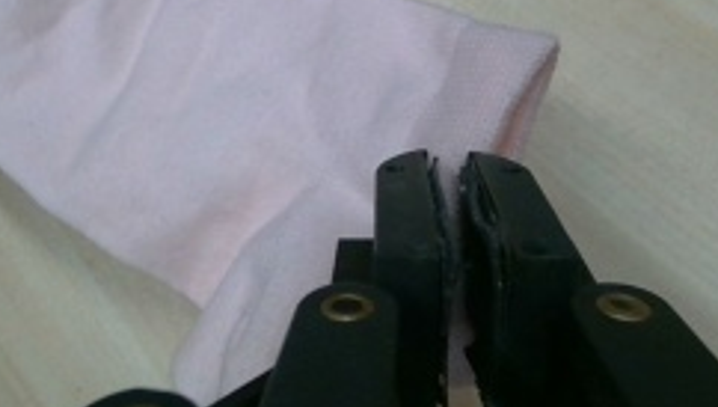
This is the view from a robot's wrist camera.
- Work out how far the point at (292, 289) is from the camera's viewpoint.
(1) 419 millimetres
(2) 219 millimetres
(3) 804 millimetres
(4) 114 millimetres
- 4
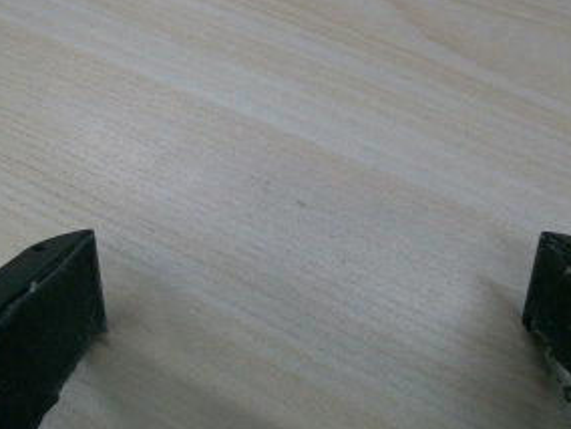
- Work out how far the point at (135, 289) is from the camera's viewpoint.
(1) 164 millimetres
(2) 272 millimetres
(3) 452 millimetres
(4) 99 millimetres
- 4
